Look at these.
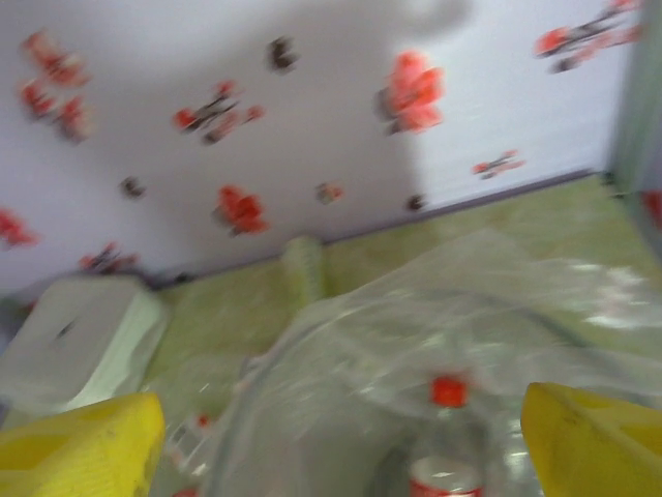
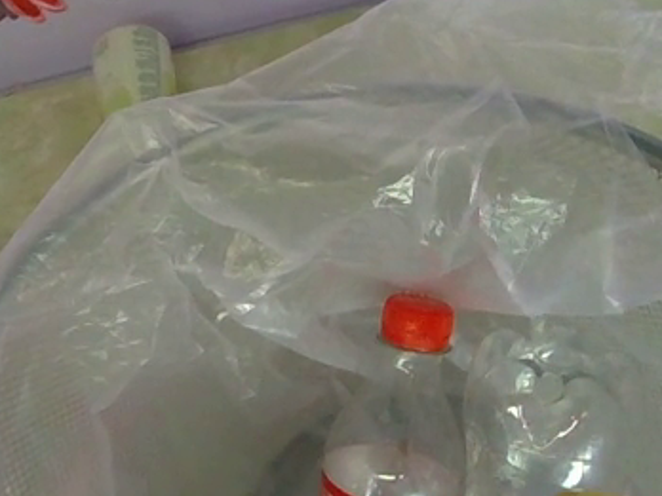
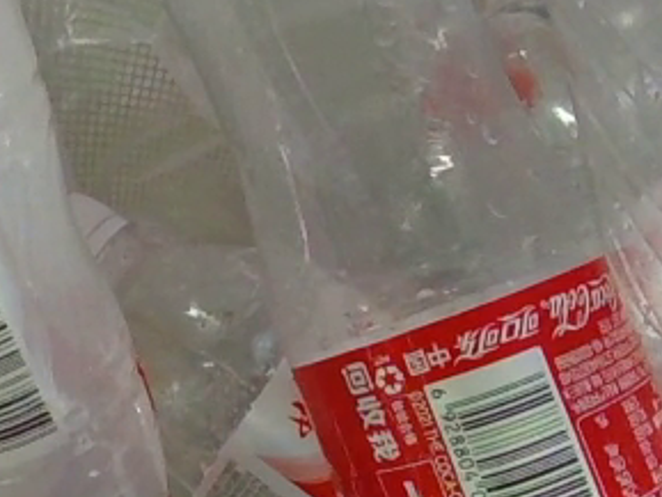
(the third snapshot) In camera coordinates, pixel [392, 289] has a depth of 15.7 cm.
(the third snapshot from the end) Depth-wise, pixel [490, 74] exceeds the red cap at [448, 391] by 16.6 cm.
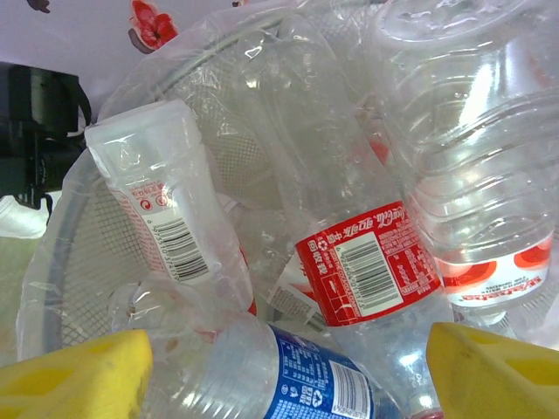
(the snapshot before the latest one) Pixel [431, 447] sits 14.3 cm from the camera.
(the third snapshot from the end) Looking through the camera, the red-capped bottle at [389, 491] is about 32.0 cm away.
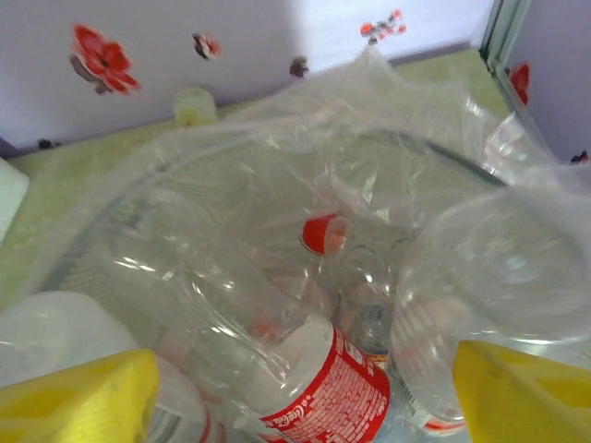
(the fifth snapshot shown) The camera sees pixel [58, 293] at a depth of 15.4 cm.
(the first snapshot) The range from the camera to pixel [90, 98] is 52.8 cm.
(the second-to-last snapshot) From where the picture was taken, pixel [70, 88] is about 34.5 cm away.
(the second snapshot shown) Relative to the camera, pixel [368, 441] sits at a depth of 33.3 cm.
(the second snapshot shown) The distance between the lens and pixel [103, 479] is 27.5 cm.
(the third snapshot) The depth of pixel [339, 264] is 16.4 cm.
